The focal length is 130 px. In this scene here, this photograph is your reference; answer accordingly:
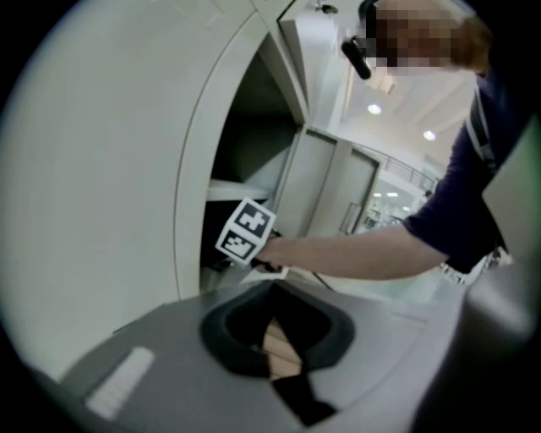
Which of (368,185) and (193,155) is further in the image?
(368,185)

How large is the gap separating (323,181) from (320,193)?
3.3cm

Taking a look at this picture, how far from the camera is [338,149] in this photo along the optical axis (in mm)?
293

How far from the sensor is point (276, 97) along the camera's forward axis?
202 mm

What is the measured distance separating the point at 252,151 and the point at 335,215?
32.9cm

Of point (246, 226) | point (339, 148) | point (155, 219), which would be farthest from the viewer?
point (339, 148)

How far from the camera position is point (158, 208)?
0.07 meters

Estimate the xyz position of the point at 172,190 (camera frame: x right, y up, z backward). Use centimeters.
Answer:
(-7.4, 1.9, -8.1)

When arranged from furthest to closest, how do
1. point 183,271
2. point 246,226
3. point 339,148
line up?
point 339,148
point 246,226
point 183,271

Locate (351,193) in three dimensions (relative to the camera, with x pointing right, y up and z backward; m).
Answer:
(0.231, 0.067, -0.332)

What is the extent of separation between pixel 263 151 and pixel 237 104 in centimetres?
15.8

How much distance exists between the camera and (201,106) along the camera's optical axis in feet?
0.23

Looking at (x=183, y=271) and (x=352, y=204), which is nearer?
(x=183, y=271)

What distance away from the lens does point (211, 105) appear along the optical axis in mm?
76

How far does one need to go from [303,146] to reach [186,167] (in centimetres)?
30.6

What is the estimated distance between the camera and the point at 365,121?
438.2 cm

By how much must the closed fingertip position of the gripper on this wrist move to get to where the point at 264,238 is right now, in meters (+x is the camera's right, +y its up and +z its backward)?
(-0.019, 0.018, -0.088)

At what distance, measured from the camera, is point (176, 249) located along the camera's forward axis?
0.327ft

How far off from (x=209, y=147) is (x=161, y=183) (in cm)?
4.9

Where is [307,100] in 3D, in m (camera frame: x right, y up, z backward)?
(0.079, 0.257, -0.219)

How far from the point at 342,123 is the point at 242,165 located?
7117mm

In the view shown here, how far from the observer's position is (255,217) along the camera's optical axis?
211mm

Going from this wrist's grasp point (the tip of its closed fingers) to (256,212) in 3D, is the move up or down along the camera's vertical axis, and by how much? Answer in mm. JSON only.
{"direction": "up", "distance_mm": 60}

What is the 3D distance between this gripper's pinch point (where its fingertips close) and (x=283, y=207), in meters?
0.27

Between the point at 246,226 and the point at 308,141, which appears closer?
the point at 246,226

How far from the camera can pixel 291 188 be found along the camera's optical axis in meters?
0.34

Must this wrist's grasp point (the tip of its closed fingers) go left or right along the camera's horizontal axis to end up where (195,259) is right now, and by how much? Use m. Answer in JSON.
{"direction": "left", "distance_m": 0.093}
